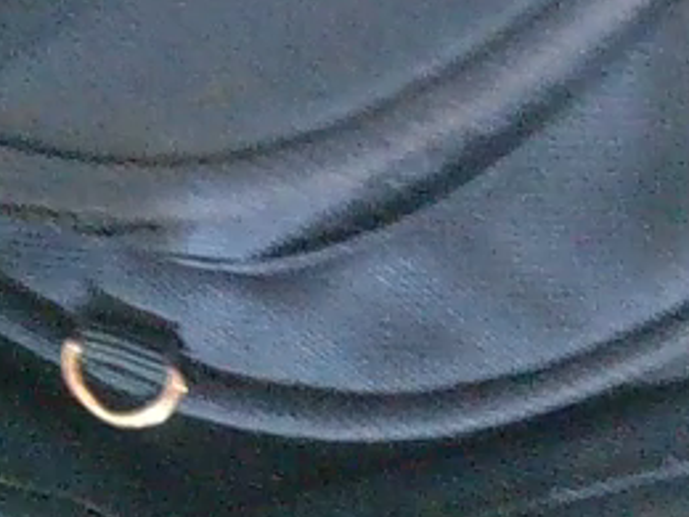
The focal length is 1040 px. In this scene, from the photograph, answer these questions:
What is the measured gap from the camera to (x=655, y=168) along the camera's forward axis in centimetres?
11.5

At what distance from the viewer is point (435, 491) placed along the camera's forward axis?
0.13m

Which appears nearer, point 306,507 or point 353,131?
point 353,131

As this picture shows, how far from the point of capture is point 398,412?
11.9 centimetres

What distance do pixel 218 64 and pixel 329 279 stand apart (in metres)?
0.03

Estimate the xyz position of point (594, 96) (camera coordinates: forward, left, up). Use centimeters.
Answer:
(11.3, -2.7, 1.7)

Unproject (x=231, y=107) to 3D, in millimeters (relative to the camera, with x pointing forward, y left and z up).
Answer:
(93, 10, 13)

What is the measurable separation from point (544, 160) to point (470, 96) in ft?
0.07

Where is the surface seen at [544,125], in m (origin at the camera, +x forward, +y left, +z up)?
(0.112, -0.021, 0.014)

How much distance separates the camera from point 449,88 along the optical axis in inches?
3.70

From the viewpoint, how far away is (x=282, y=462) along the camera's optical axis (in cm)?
13.2

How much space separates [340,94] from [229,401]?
4.2cm

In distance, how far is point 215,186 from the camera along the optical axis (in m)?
0.09

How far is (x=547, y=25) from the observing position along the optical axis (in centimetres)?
9.5

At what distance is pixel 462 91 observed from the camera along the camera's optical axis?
3.71 inches

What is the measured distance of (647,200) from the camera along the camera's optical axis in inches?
4.52

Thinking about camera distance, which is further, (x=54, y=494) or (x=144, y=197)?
(x=54, y=494)

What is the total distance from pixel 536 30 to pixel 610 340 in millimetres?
41

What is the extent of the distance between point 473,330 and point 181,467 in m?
0.04

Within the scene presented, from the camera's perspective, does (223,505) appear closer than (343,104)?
No
